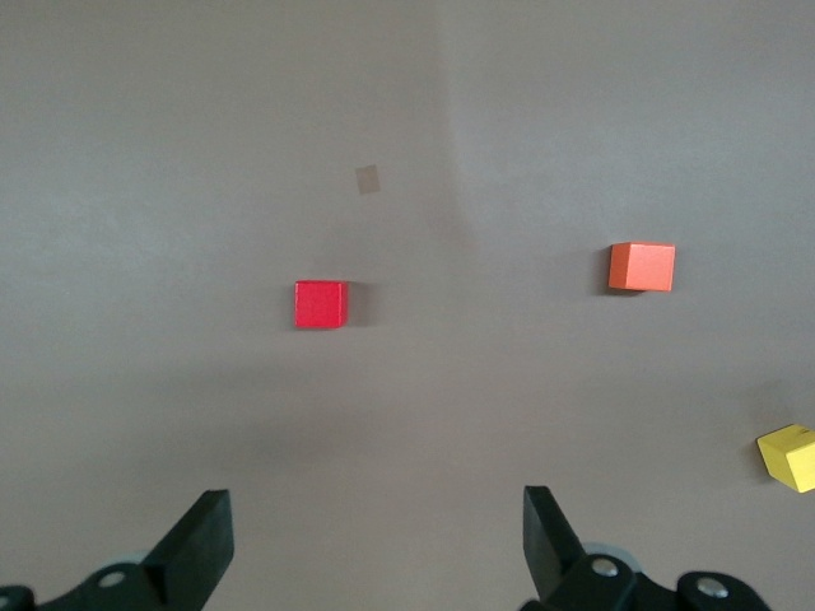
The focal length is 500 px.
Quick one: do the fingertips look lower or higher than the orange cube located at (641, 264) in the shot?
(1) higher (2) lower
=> (2)
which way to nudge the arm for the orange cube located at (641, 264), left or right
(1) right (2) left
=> (1)
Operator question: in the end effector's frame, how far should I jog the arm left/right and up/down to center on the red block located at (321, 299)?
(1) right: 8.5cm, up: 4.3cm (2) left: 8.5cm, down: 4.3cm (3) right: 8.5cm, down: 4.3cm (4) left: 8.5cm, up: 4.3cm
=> (4)
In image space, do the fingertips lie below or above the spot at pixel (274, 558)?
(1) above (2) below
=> (1)
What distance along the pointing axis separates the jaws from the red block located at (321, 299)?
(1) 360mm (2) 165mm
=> (1)
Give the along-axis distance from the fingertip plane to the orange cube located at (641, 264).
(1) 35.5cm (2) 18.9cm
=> (1)
